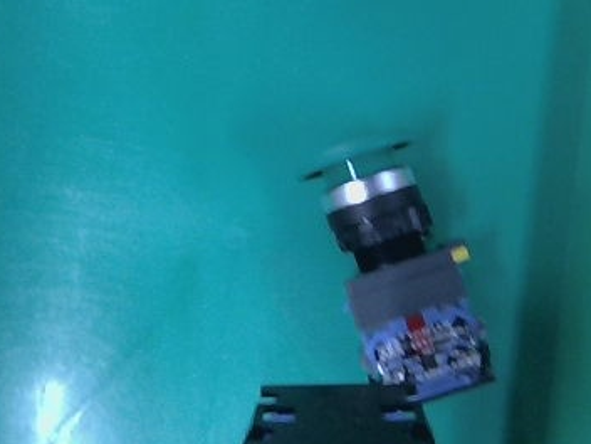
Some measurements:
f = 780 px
Q: depth from camera for the spot at [224, 212]
a. 259 mm b. 136 mm
A: a. 259 mm
Q: What depth does the camera see the spot at [570, 22] at?
a. 1175 mm b. 706 mm c. 255 mm d. 424 mm
A: c. 255 mm
Q: Determine the distance from the spot at [533, 328] to the spot at [150, 31].
a. 287 mm b. 921 mm c. 160 mm d. 514 mm
A: c. 160 mm
Q: The spot at [59, 24] is how far from the camera?
a. 271 mm b. 118 mm c. 179 mm
A: a. 271 mm
